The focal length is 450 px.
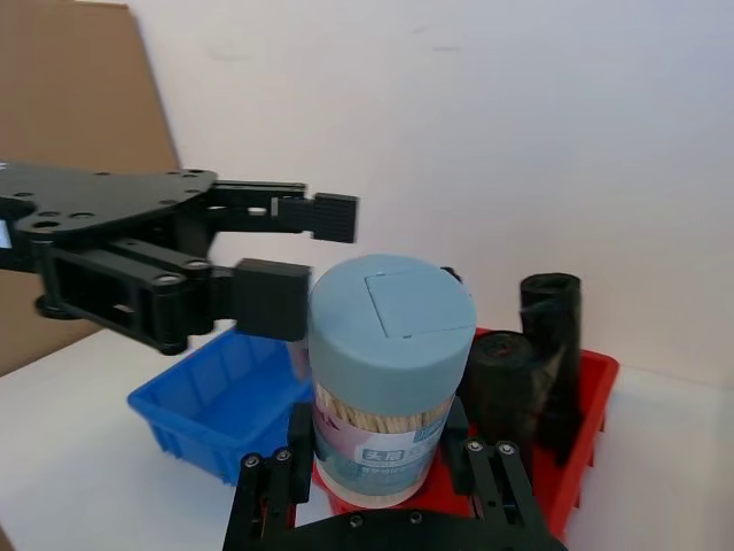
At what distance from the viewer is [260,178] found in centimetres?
74.7

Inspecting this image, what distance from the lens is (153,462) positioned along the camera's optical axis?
18.46 inches

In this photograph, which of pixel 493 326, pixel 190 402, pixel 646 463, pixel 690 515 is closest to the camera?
pixel 690 515

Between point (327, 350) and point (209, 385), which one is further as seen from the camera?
point (209, 385)

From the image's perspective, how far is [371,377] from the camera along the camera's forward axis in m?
0.11

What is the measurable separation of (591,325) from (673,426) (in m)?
0.13

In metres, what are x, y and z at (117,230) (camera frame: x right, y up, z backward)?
(-0.068, 0.013, -0.123)

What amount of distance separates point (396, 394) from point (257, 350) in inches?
20.12

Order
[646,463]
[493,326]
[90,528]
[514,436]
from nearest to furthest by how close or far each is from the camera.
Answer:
[514,436]
[646,463]
[90,528]
[493,326]

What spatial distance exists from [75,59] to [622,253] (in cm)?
81.2

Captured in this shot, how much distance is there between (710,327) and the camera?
17.17 inches

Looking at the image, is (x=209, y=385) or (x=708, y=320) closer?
(x=708, y=320)

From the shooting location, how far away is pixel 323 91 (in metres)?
0.60

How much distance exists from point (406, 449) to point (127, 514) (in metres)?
0.41

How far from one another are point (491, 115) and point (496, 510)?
0.44m

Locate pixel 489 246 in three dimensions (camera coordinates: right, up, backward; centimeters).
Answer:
(15.0, 3.6, -54.7)

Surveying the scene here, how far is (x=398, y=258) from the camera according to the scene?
13.8 cm

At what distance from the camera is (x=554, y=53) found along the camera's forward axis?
424mm

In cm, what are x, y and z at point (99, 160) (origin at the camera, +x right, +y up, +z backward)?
(-44.3, 19.3, -74.6)

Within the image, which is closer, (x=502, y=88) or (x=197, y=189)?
(x=197, y=189)

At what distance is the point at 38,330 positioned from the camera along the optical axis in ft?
2.31

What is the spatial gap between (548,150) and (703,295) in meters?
0.20

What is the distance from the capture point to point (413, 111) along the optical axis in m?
0.54
